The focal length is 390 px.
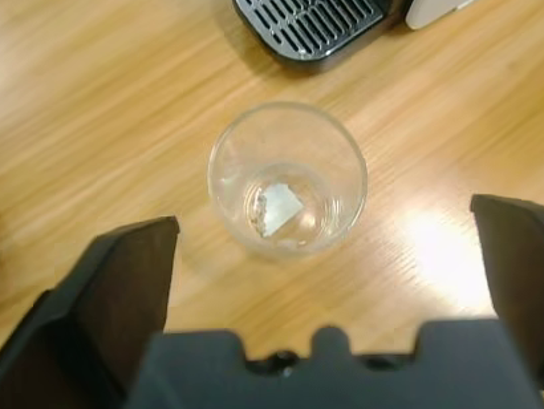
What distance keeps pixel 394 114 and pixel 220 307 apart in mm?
174

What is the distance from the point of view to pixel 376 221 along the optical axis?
258mm

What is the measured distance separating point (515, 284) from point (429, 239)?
0.171 meters

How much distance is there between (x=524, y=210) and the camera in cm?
8.9

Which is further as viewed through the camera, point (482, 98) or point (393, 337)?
point (482, 98)

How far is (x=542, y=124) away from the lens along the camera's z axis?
0.269 metres

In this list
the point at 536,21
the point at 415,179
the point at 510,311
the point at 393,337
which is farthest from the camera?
the point at 536,21

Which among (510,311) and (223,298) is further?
(223,298)

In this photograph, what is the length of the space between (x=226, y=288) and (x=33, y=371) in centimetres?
18.3

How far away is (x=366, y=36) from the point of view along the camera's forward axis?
0.869 ft

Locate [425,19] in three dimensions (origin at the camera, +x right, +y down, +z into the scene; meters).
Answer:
(0.103, -0.123, 0.268)

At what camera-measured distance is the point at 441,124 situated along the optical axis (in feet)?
0.887

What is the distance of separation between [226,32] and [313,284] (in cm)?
17.9

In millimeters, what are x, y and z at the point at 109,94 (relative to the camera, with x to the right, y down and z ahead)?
(-103, -69, 276)

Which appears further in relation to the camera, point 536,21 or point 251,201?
point 536,21

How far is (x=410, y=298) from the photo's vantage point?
0.248 m

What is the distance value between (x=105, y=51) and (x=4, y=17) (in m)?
0.068

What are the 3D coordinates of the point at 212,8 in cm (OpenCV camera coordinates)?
(-3.8, -13.0, 28.7)

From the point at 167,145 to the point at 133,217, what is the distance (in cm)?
5.1

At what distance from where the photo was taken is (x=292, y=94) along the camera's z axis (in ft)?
0.905

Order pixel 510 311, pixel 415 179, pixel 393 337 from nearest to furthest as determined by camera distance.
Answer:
pixel 510 311 → pixel 393 337 → pixel 415 179

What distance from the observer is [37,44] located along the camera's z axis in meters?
0.283

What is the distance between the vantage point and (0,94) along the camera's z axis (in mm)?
277
